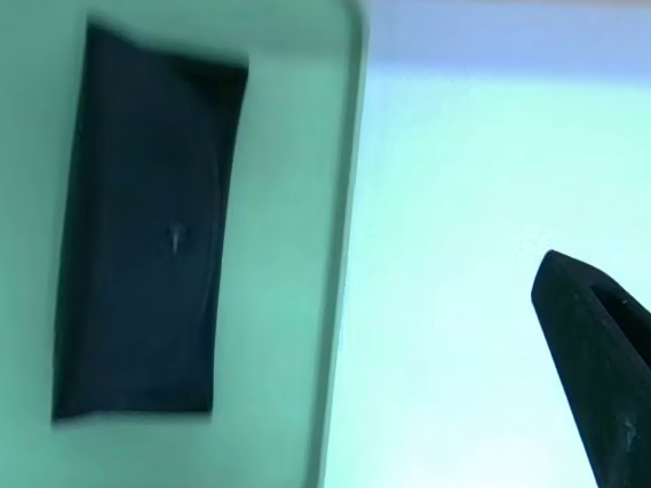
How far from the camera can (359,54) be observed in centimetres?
35.1

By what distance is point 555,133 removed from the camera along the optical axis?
14.15 inches

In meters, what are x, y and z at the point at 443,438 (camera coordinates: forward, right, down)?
(0.350, 0.053, 0.090)

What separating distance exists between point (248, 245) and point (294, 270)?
0.079 ft

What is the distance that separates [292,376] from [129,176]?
4.65 inches

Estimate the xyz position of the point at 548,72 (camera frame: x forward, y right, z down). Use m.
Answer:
(0.360, 0.096, -0.075)

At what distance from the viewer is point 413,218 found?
352mm

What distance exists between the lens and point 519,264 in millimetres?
356

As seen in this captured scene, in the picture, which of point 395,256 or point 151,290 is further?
point 395,256

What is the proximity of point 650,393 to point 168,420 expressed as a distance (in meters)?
0.274

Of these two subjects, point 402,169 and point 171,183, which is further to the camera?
point 402,169

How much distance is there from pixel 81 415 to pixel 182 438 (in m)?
0.055

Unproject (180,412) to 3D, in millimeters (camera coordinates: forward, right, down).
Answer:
(325, -66, 76)

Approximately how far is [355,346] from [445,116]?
0.367ft

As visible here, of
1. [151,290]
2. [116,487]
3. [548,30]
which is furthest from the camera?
[548,30]

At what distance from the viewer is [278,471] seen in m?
0.342

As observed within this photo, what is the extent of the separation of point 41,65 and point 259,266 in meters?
0.139

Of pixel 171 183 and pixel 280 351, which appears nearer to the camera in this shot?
pixel 171 183

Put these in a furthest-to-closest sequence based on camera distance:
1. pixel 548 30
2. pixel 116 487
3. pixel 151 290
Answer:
pixel 548 30 > pixel 116 487 > pixel 151 290

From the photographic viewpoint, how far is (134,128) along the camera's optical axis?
0.998 ft

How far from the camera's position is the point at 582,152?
360mm

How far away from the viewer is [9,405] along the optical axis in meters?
0.330

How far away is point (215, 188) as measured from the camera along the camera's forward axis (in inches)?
12.38
